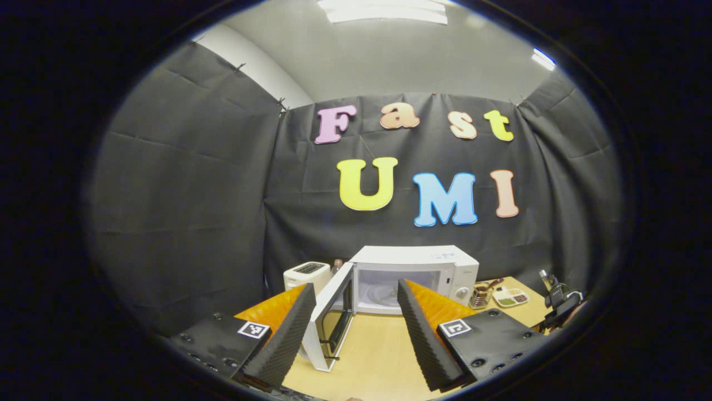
Prompt: Can you estimate how far point (221, 171) is from point (356, 165), in meters?
Response: About 0.796 metres

Prompt: depth from camera for point (360, 117)
[meters]
Response: About 1.086 metres

Prompt: Point (479, 135) is how far from the camera, in meters?
Response: About 0.888 metres

Prompt: i need the depth for point (356, 165)
[meters]
Response: About 1.021 metres

Prompt: So how far is point (349, 175) from point (259, 124), in meters?
Response: About 0.800 metres

Prompt: What's the as-the-crow-flies distance from point (360, 117) to point (479, 135), in meters?
Response: About 0.826 metres

Prompt: Depth reading at point (221, 171), in meters?
Response: About 0.777 metres

